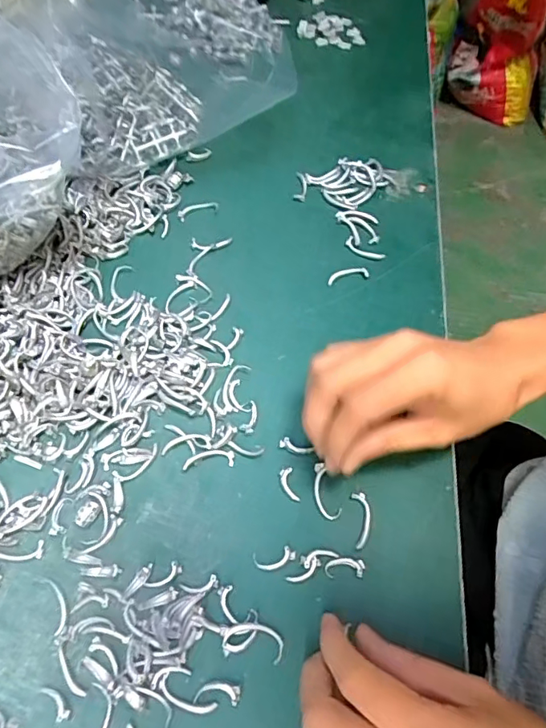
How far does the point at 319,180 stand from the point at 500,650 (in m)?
0.352

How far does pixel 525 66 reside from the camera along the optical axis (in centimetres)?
153.6

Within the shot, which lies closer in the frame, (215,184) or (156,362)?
(156,362)

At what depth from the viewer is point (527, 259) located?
4.236 ft

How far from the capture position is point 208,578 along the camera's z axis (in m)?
0.270

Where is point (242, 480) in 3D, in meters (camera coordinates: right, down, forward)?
(-0.018, 0.067, 0.295)

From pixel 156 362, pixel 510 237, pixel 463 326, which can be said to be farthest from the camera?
pixel 510 237

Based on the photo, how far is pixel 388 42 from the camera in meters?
0.503

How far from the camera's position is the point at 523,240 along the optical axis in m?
1.335

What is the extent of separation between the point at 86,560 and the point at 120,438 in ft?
0.222

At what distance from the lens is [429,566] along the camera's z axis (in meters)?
0.276

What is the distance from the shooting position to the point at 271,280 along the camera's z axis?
36.8 centimetres

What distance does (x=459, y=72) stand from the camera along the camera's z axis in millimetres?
1579

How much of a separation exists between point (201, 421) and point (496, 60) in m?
1.647

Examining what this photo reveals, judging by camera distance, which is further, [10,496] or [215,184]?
[215,184]

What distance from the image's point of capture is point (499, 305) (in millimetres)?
1205

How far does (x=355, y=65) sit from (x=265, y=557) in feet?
1.489

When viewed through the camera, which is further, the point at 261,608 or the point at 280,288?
the point at 280,288

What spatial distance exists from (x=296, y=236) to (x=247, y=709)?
0.297m

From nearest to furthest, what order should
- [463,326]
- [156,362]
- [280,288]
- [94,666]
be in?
1. [94,666]
2. [156,362]
3. [280,288]
4. [463,326]

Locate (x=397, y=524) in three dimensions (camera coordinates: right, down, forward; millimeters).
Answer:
(69, 89, 286)

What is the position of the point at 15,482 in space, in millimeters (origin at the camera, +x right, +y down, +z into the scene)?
(-146, 67, 292)

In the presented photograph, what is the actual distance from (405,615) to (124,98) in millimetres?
401
